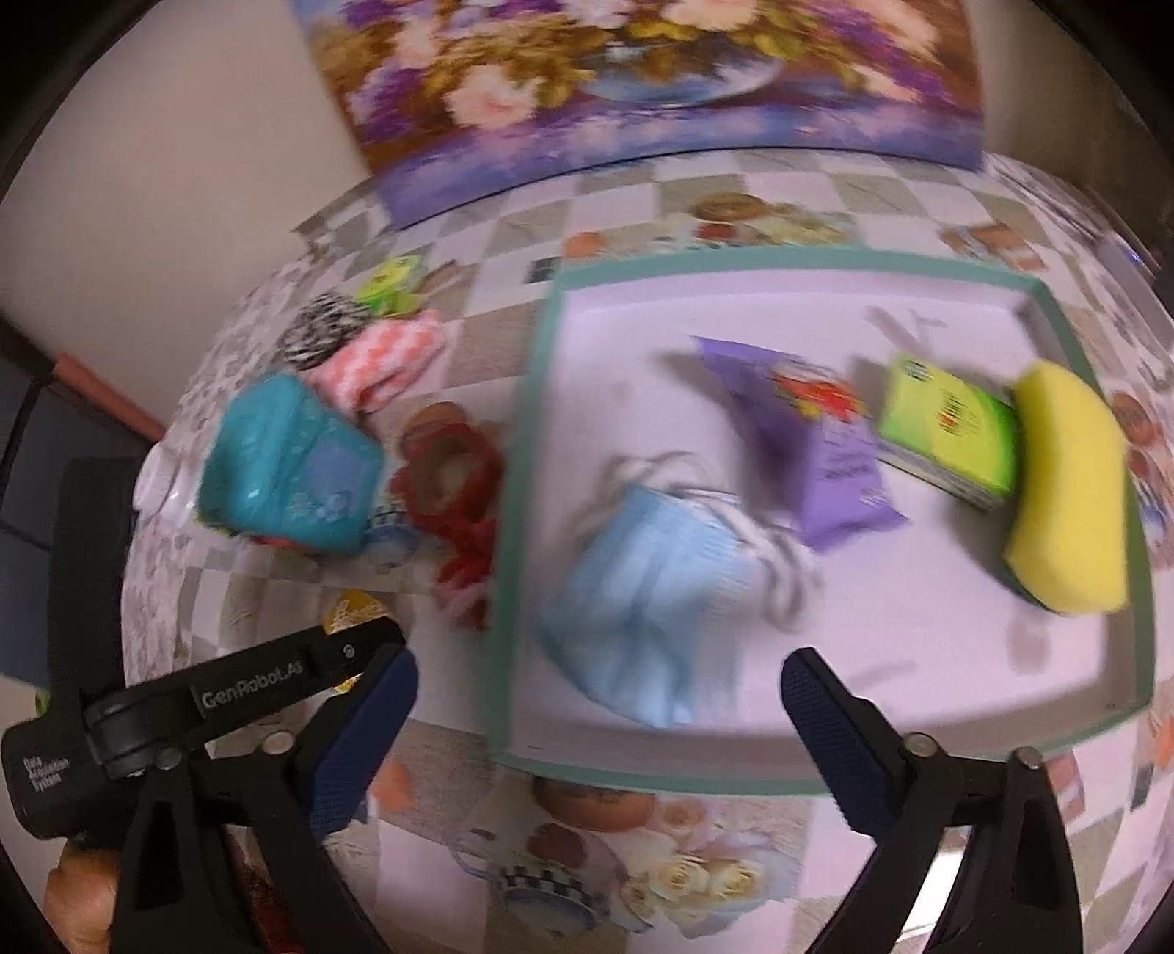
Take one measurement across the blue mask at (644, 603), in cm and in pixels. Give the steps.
True size ≈ 8.0 cm
Edges: (624, 715), (664, 493)
Size in pixels = √((664 − 624)² + (715 − 493)²) = 226 px
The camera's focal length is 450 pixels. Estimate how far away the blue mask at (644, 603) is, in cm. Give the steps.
Distance = focal length × true size / size in pixels = 450 × 8.0 / 226 = 15.9 cm
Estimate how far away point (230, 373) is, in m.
0.414
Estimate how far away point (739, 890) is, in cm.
12.4
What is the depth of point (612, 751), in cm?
15.9
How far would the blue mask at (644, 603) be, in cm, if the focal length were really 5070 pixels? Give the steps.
Distance = focal length × true size / size in pixels = 5070 × 8.0 / 226 = 179.5 cm
